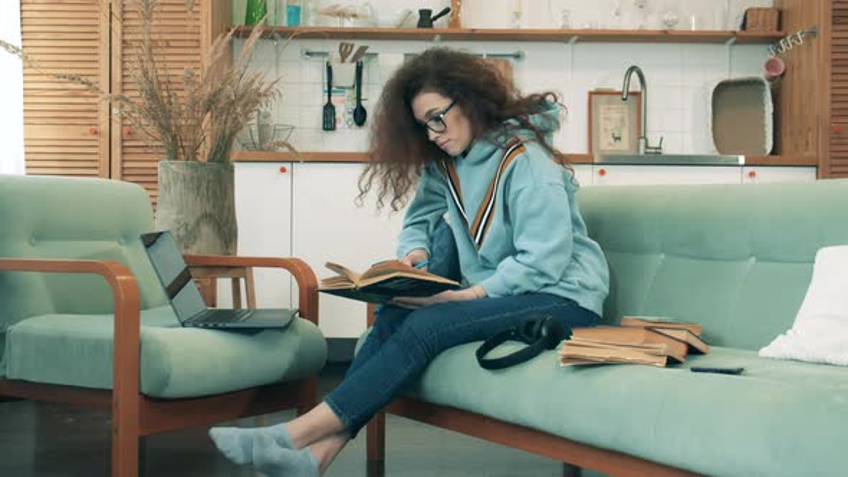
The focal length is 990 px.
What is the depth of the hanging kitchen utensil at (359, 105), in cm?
518.0
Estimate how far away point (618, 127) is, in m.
5.176
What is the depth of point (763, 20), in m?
5.070
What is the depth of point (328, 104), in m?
5.180
